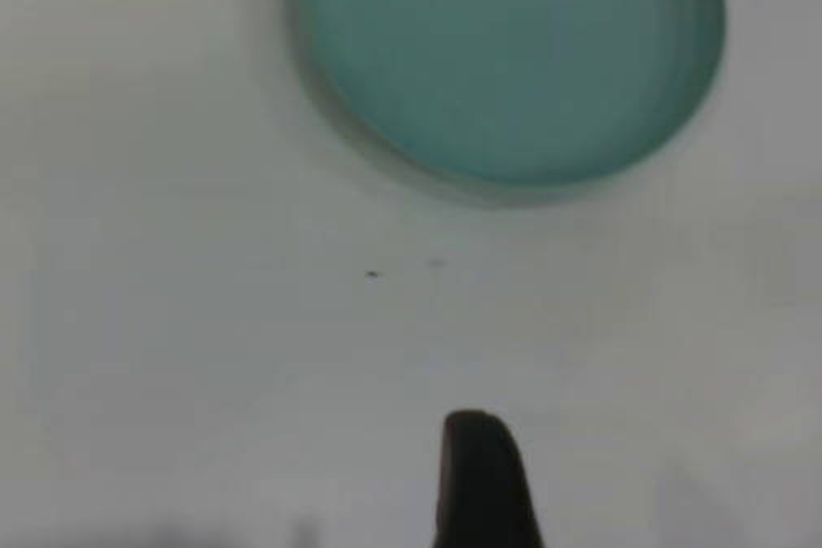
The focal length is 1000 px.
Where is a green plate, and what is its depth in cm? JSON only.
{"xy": [515, 7], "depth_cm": 47.1}
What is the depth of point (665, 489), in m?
0.420
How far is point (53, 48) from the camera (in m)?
0.439
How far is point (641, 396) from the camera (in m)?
0.429
